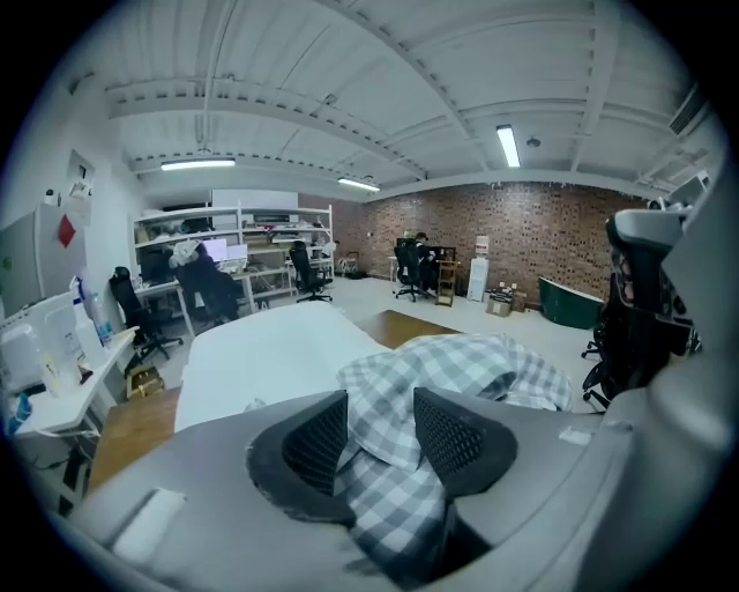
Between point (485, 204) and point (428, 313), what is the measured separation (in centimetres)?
253.4

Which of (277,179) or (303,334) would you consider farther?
(277,179)

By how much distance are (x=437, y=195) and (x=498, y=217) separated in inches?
56.50

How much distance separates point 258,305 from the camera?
7.031 ft

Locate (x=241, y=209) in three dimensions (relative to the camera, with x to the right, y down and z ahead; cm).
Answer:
(-232.0, -158.9, 244.0)

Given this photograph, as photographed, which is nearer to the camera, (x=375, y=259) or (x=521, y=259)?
(x=521, y=259)

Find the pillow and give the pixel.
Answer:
[267, 353]

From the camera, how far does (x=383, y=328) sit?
0.636 m

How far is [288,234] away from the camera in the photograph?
334.9 cm

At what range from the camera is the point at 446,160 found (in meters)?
2.754

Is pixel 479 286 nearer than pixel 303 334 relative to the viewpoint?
No

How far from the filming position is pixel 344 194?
4265 millimetres

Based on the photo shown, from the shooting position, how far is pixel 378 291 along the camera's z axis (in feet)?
12.377

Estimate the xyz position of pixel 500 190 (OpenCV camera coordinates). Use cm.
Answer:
(244.5, -211.4, 258.2)

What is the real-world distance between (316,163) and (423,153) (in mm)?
2129

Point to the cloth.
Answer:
[462,371]

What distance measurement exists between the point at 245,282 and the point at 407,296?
9.810ft

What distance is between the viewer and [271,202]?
16.622ft

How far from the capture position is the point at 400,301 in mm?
3225
